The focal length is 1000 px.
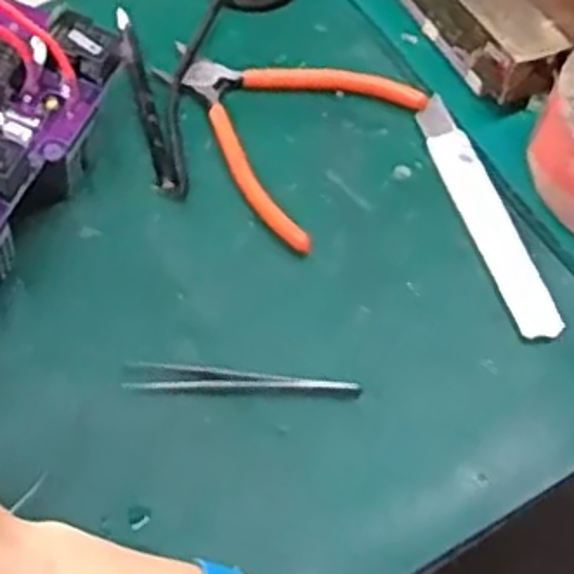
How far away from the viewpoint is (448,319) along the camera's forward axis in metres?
0.513

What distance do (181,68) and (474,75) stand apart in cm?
16.9

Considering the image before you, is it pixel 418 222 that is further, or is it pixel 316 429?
pixel 418 222

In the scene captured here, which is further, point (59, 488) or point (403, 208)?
point (403, 208)

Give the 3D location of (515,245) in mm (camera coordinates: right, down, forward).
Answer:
(120, -22, 538)

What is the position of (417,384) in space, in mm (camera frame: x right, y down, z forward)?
(63, 48, 495)

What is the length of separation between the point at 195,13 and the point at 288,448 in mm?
282

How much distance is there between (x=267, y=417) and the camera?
47.4cm

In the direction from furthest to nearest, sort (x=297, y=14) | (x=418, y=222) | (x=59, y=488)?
(x=297, y=14) > (x=418, y=222) > (x=59, y=488)

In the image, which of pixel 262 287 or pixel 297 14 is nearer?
pixel 262 287

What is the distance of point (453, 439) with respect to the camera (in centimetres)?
48.4

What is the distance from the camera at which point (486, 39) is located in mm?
568

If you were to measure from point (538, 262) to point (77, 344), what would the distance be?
242 millimetres

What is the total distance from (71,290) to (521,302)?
229 millimetres

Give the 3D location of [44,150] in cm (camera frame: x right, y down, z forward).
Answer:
(-11.9, -6.7, 48.2)

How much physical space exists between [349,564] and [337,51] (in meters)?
0.310

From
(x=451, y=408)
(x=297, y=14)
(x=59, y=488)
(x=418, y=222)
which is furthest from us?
(x=297, y=14)

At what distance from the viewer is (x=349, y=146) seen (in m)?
0.568

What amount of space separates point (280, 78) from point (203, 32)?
5.3cm

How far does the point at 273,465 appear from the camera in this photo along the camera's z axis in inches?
18.21

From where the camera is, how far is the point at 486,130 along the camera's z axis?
1.897 ft

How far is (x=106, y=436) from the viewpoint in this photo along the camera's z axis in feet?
1.510

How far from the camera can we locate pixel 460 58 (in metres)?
0.588
